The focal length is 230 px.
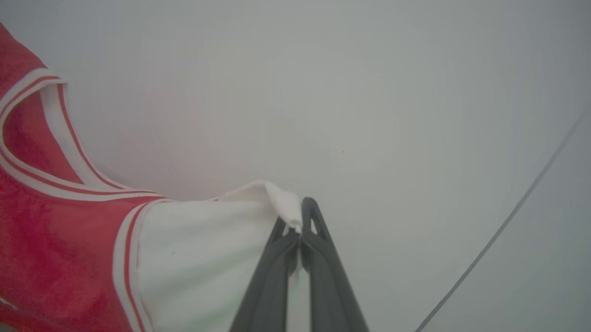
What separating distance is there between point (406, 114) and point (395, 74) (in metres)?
0.06

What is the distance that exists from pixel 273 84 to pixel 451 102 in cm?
25.7

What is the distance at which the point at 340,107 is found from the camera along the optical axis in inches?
12.92

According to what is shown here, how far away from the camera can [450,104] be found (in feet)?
1.05

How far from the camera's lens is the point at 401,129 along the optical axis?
32.7 cm

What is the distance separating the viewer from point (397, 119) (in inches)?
12.85

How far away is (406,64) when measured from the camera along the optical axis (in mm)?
323

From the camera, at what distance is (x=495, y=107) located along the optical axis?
316 millimetres

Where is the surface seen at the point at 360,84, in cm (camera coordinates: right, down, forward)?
(9.4, -11.4, 32.4)

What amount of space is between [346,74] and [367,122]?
76 millimetres

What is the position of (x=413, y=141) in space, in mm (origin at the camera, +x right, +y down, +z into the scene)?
(171, -32, 326)

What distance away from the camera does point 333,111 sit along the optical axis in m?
0.33

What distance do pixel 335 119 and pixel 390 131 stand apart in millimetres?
81

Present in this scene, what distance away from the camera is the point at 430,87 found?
0.32m

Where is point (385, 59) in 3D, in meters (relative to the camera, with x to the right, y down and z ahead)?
(0.130, -0.150, 0.324)

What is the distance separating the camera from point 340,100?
32.7 cm
